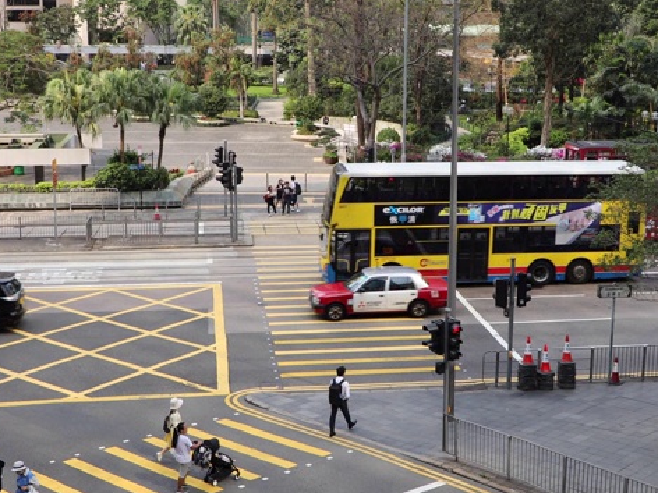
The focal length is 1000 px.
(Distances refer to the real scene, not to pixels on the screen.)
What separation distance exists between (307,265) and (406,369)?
11802 mm

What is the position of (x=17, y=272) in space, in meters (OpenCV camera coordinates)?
(-11.01, 0.91, 35.74)

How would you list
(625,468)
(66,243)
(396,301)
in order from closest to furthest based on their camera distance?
(625,468) < (396,301) < (66,243)

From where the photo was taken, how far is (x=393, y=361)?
26138mm

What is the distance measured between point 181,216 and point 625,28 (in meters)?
36.0

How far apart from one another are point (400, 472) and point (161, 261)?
20709 mm

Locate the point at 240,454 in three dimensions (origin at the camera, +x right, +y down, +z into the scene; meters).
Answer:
(-1.74, 4.10, 19.77)

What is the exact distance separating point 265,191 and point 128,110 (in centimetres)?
850

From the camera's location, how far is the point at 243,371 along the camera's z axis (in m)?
25.3

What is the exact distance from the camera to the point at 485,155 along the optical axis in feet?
183

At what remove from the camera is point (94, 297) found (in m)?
32.3

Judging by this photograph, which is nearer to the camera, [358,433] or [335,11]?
[358,433]

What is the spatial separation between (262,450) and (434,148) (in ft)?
140

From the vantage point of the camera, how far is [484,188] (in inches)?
1282

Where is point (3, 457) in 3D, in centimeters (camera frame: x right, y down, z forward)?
(-632, 410, 1967)

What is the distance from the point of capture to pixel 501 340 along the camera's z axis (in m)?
27.8

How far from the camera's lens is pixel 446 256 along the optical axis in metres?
33.2

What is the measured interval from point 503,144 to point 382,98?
47.4ft

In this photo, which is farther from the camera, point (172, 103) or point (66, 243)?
point (172, 103)

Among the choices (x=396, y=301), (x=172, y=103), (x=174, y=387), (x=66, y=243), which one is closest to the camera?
(x=174, y=387)

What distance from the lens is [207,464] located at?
60.4 ft

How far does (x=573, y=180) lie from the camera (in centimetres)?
3278
